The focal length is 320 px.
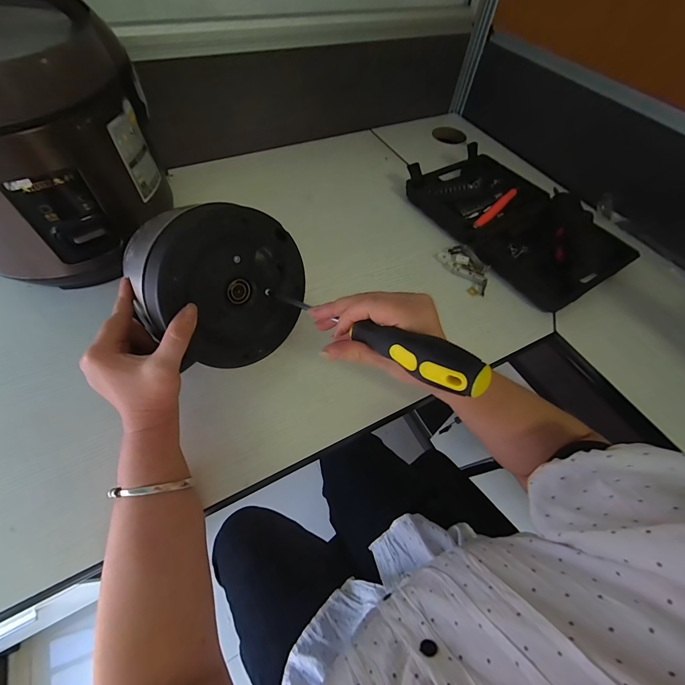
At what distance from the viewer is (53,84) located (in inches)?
13.00

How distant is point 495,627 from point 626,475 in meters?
0.156

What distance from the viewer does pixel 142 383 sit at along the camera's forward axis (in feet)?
0.862

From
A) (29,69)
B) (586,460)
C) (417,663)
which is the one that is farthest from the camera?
(29,69)

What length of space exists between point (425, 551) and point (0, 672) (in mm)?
1047

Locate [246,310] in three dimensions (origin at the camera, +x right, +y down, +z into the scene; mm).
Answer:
(-96, -32, 325)

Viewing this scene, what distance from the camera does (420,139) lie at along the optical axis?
728mm

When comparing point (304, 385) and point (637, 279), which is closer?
point (304, 385)

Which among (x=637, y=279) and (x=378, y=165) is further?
(x=378, y=165)

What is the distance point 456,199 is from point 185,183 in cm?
49.5

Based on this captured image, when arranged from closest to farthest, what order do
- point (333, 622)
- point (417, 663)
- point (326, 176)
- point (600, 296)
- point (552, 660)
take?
point (552, 660)
point (417, 663)
point (333, 622)
point (600, 296)
point (326, 176)

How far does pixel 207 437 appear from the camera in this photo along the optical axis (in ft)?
1.137

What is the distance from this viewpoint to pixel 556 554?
0.244m

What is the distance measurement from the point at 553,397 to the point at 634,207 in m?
0.407

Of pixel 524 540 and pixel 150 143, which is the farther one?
pixel 150 143

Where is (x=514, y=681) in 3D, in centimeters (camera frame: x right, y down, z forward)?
(9.9, 19.6, 18.8)

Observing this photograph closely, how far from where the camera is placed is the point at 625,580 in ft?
0.648

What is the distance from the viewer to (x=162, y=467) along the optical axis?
0.275 metres

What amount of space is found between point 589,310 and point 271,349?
1.582 ft

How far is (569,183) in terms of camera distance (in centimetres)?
67.5

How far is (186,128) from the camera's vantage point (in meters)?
0.752

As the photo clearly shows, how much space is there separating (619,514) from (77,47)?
638 millimetres

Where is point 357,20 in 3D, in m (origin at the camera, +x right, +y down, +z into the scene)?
(0.036, -0.775, 0.781)
